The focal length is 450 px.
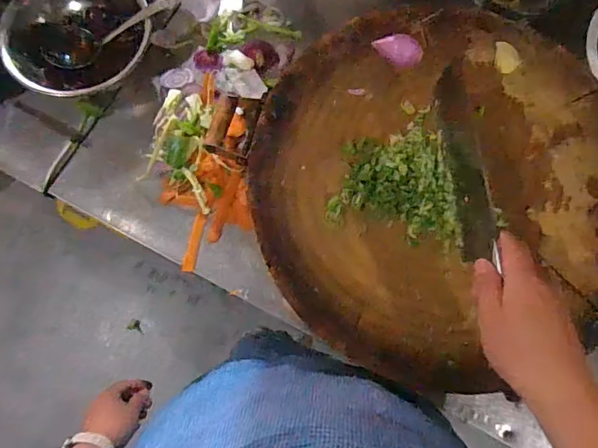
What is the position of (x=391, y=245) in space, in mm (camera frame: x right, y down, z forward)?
(103, 23, 502)

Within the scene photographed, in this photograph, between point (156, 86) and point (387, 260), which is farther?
point (156, 86)

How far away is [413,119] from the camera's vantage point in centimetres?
53.0

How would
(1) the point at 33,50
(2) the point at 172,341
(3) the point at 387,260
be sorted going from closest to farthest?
(3) the point at 387,260, (1) the point at 33,50, (2) the point at 172,341

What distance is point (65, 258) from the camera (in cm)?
135.8

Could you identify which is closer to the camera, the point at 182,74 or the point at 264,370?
the point at 264,370

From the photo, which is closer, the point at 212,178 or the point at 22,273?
the point at 212,178

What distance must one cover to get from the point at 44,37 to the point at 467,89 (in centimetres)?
55.9

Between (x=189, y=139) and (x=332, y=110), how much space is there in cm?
19.8

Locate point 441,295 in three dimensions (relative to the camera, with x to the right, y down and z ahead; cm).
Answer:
(15.2, 7.4, 48.7)

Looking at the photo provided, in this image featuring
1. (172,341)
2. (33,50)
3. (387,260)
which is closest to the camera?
(387,260)

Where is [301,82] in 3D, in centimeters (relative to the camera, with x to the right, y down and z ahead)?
(0.3, -17.9, 54.8)

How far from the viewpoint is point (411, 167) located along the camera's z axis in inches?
19.83

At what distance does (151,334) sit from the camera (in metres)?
1.305

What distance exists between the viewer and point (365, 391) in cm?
45.4

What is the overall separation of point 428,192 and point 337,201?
102 millimetres

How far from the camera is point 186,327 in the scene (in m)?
1.334

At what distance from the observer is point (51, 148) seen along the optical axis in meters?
0.676

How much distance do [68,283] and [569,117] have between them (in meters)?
1.327

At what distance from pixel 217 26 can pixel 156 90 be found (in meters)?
0.131

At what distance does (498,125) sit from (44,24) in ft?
1.973

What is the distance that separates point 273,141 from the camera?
20.91 inches

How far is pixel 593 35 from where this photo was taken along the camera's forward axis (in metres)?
0.565
